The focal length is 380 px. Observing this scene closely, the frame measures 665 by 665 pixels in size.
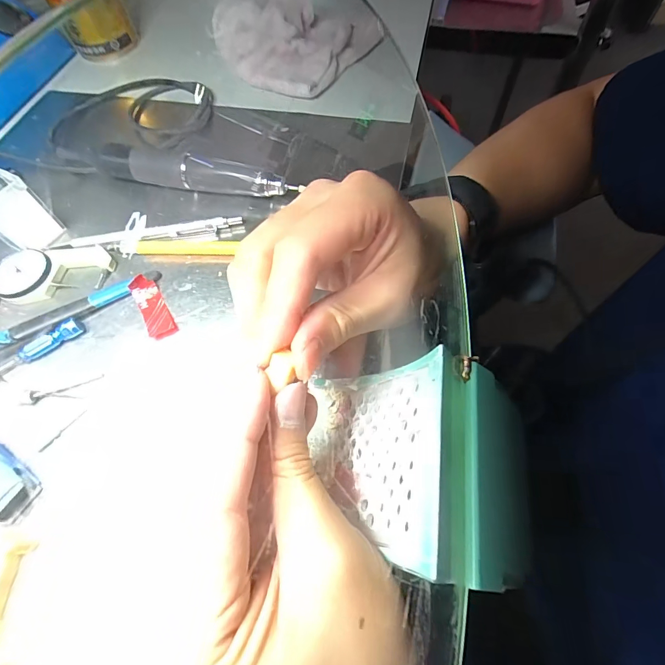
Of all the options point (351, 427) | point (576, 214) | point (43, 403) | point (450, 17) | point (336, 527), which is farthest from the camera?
point (450, 17)

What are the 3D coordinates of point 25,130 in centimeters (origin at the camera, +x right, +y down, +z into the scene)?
(-28.1, -18.5, 33.1)

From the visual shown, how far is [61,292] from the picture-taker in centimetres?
25.5

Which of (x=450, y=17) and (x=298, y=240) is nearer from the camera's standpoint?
(x=298, y=240)

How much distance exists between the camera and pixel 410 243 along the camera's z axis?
16.2 centimetres

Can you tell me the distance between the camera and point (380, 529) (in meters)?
0.145

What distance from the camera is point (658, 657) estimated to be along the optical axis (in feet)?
0.755

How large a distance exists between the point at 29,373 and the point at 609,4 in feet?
2.441

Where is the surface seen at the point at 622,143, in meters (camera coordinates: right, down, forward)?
(0.222, -0.146, 0.278)

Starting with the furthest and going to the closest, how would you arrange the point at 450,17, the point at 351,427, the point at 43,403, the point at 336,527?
1. the point at 450,17
2. the point at 43,403
3. the point at 351,427
4. the point at 336,527

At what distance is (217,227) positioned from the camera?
0.266 m

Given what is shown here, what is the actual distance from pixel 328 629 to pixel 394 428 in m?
0.069

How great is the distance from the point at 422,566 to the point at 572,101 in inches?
13.60

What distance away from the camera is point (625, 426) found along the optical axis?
27.3 centimetres

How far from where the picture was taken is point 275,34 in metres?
0.322

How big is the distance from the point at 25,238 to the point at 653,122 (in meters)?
0.490

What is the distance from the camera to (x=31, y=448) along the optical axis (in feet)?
0.682

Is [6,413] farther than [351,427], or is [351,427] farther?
[6,413]

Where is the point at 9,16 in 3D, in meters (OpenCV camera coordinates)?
(-0.311, -0.304, 0.340)

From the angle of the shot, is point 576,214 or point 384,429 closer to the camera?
point 384,429

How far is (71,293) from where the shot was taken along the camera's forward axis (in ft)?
0.836

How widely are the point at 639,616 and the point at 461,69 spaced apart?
66.0cm

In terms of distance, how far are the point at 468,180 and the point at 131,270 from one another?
234 mm
